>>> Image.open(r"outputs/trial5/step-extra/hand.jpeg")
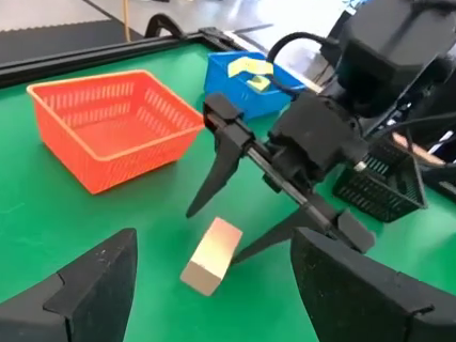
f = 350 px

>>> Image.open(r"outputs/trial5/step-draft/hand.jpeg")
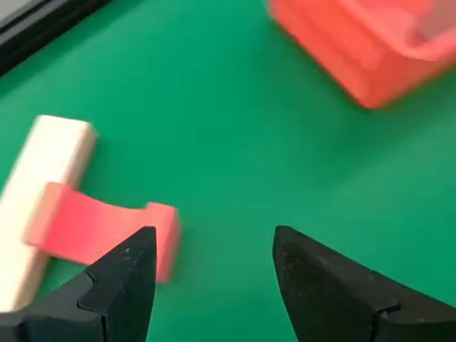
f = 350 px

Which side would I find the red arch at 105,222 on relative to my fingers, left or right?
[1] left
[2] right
1
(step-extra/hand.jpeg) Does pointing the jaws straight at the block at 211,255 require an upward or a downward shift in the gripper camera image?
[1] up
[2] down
2
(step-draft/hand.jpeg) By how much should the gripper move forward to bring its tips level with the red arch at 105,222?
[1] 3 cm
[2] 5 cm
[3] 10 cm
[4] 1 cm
2
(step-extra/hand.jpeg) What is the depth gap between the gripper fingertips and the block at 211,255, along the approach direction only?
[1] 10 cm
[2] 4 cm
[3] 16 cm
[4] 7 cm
3
